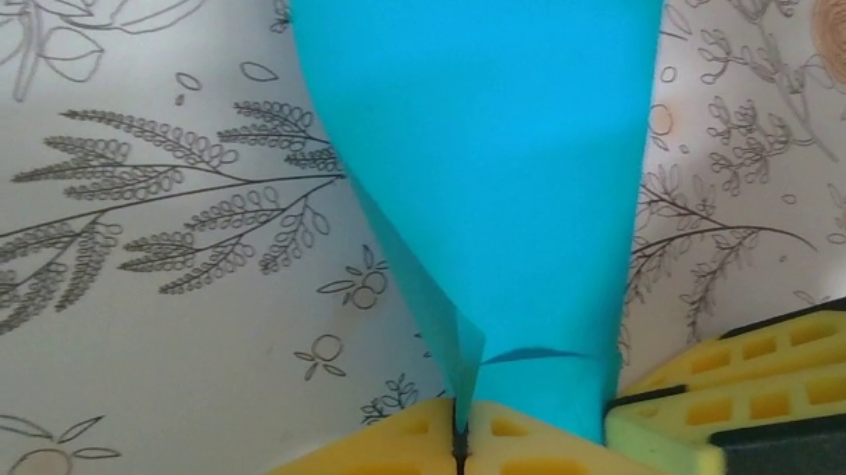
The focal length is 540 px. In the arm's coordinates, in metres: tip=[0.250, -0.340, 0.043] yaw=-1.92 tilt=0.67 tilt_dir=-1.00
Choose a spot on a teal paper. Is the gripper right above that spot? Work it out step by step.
Teal paper: at (477, 32)
Where the gripper would land: (403, 392)
Error right in the picture ≈ 0.016 m
Error up in the picture ≈ 0.081 m
Picture right, in the arm's axes = (cos(yaw), sin(yaw)) = (cos(-1.92), sin(-1.92)) = (-0.342, -0.940)
Picture up, in the arm's axes = (-sin(yaw), cos(yaw)) = (0.940, -0.342)
Move = error right × picture right + error up × picture up = 0.016 × (-0.342, -0.940) + 0.081 × (0.940, -0.342) = (0.071, -0.043) m
New position = tip + move = (0.250, -0.340) + (0.071, -0.043) = (0.321, -0.383) m
Distance to move = √(0.071² + (-0.043)²) = 0.083 m
Lined up (within 0.02 m)? 0.083 ≥ 0.02, so no
